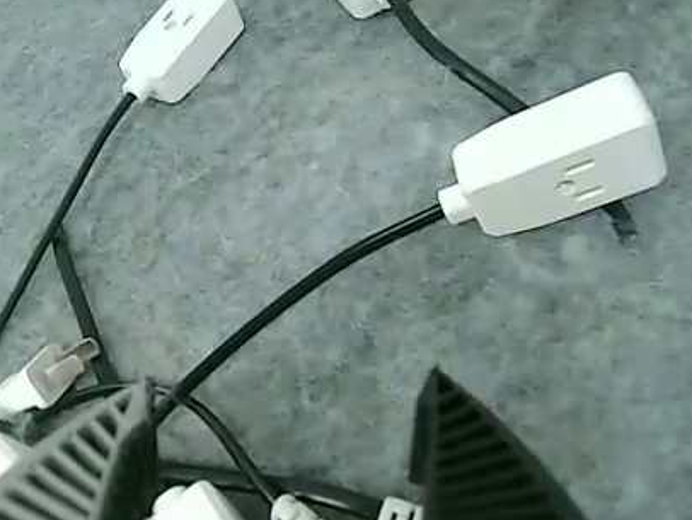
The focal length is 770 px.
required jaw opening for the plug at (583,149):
0.03 metres.
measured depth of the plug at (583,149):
0.20 metres.
